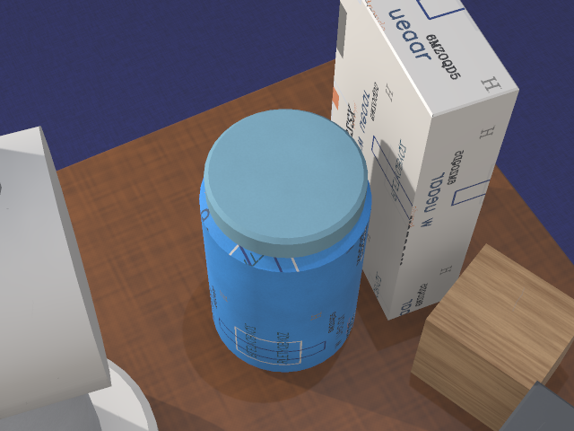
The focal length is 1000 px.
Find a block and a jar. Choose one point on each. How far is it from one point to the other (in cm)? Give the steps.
Block: pixel (494, 337), depth ~ 46.6 cm
Jar: pixel (284, 237), depth ~ 41.2 cm
Difference in the image plane ~ 10.9 cm
Depth difference = 46.6 - 41.2 = 5.4 cm
Total distance = sqrt(difference in the image plane**2 + depth difference**2) = sqrt(10.9**2 + 5.4**2) = 12.2 cm
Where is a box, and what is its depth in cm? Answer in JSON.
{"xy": [420, 136], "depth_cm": 40.6}
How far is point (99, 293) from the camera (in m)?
0.546
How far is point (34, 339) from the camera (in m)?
0.292
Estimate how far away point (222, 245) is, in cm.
43.1
